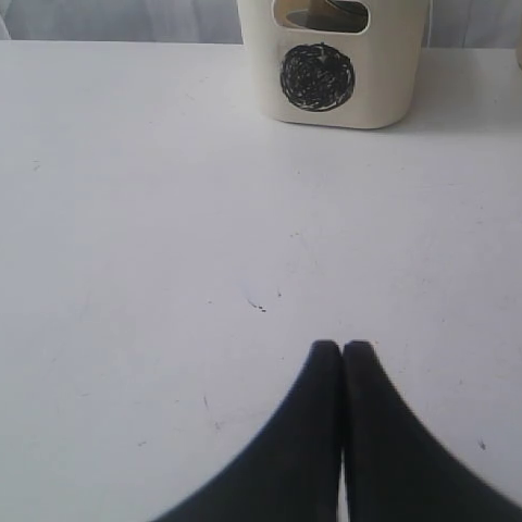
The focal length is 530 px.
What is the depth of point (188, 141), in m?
0.487
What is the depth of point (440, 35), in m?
0.694
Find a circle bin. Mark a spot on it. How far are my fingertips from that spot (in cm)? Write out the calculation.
Where the fingertips would meet: pixel (341, 379), depth ≈ 12.0 cm
Circle bin: pixel (334, 62), depth ≈ 45.2 cm
Ahead = object depth - fingertip depth = 45.2 - 12.0 = 33.2 cm
Right of the fingertips ≈ -0.1 cm
Down from the fingertips ≈ -17.9 cm
Total distance = √(ahead² + right² + down²) = √(33.2² + (-0.1)² + (-17.9)²) = 37.7 cm
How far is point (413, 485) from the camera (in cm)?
6.6
